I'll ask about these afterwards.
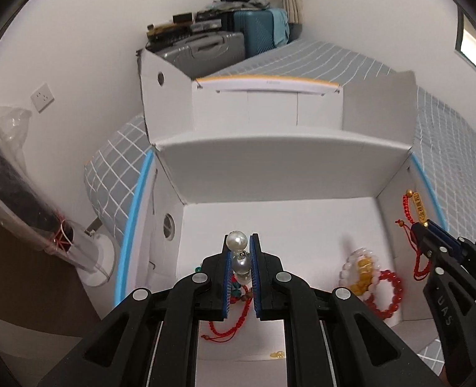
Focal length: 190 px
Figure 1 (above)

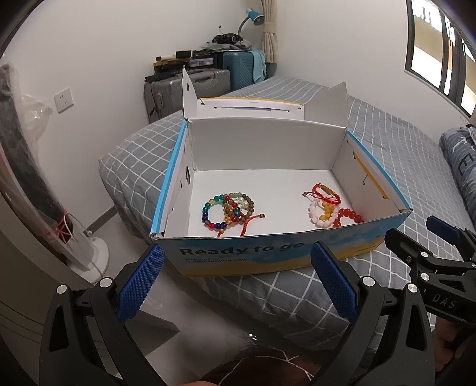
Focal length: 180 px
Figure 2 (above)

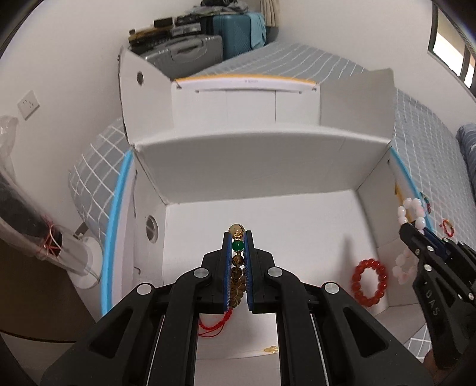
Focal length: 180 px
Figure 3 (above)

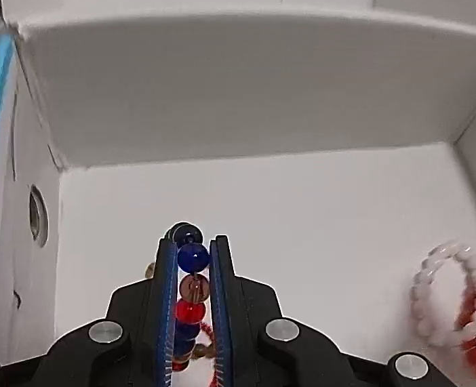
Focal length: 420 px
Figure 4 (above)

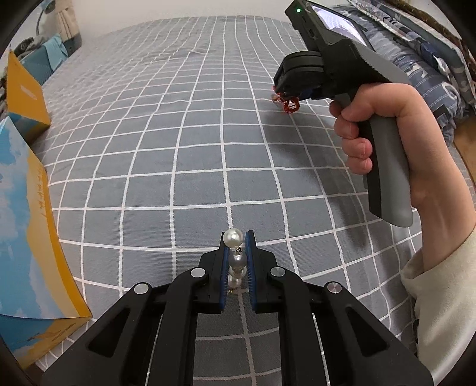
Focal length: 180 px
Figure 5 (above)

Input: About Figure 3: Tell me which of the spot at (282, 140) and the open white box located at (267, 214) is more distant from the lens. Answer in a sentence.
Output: Of the spot at (282, 140) and the open white box located at (267, 214), the one with the larger depth is the open white box located at (267, 214).
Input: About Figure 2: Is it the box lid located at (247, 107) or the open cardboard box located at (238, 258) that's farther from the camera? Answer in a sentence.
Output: As for the box lid located at (247, 107) and the open cardboard box located at (238, 258), the farther away is the box lid.
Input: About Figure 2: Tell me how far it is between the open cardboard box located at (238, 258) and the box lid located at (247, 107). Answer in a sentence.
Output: The Euclidean distance from the open cardboard box located at (238, 258) to the box lid located at (247, 107) measures 0.470 m.
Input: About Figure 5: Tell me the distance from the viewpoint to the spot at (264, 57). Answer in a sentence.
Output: The depth of the spot at (264, 57) is 0.415 m.
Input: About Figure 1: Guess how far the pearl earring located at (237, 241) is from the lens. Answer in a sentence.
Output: Measured from the camera, the pearl earring located at (237, 241) is 0.106 m away.
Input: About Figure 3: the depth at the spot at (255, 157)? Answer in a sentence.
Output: From where the picture was taken, the spot at (255, 157) is about 0.197 m away.
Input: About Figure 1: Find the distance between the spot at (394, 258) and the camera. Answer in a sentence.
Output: Seen from the camera, the spot at (394, 258) lies at a depth of 0.210 m.
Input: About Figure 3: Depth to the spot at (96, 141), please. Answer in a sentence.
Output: Measured from the camera, the spot at (96, 141) is 0.348 m away.
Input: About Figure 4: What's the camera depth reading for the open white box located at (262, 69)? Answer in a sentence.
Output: The open white box located at (262, 69) is at a depth of 0.223 m.
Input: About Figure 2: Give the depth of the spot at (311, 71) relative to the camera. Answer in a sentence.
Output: The spot at (311, 71) lies at roughly 1.027 m from the camera.
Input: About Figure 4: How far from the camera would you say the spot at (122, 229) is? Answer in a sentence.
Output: Measured from the camera, the spot at (122, 229) is 0.250 m away.
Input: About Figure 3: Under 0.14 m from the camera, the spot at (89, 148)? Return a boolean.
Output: False
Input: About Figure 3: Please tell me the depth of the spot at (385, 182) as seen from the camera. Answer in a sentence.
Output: The distance between the camera and the spot at (385, 182) comes out to 0.205 m.
